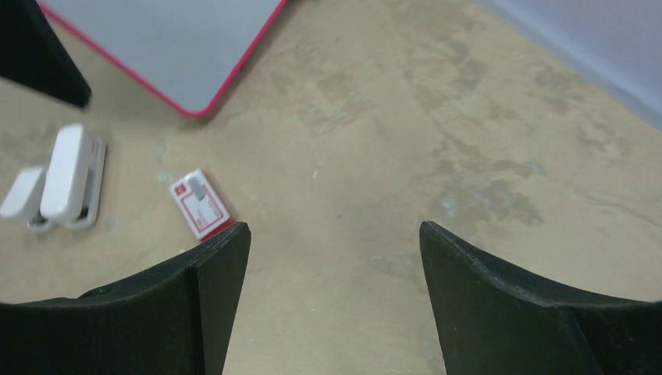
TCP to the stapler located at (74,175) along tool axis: 13.4cm
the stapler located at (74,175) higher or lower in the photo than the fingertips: higher
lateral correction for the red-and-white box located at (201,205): left
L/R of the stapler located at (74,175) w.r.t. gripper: left
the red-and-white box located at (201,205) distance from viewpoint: 32.9cm
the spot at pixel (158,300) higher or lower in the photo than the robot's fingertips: lower
